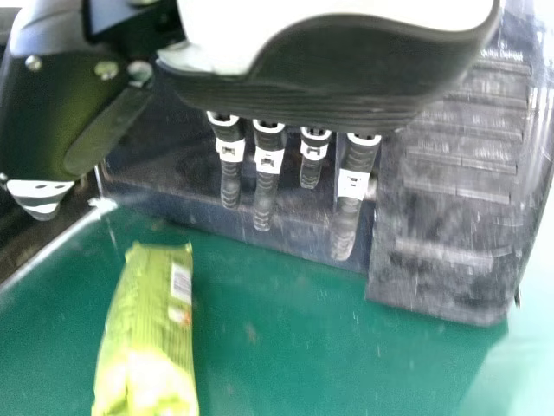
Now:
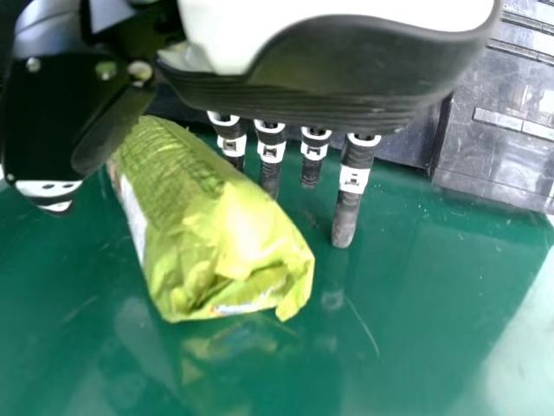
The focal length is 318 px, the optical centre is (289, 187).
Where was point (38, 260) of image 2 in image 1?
[55, 355]
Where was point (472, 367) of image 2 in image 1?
out of view
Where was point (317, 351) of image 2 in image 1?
out of view
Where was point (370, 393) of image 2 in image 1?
out of view
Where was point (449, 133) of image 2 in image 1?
[374, 262]
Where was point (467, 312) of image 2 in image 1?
out of view
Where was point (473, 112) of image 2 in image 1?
[395, 244]
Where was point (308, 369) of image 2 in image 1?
out of view
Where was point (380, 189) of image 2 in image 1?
[319, 301]
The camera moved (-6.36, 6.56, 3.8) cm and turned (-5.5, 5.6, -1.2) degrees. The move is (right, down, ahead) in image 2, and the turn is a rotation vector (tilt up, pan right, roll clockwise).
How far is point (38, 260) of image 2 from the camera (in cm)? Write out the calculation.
Match in image 1: (55, 355)
Lens distortion: too large to triangulate
Estimated depth ~ 12.1 cm
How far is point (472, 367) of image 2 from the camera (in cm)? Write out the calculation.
Match in image 1: out of view, so can't triangulate
Estimated depth ~ 9.2 cm
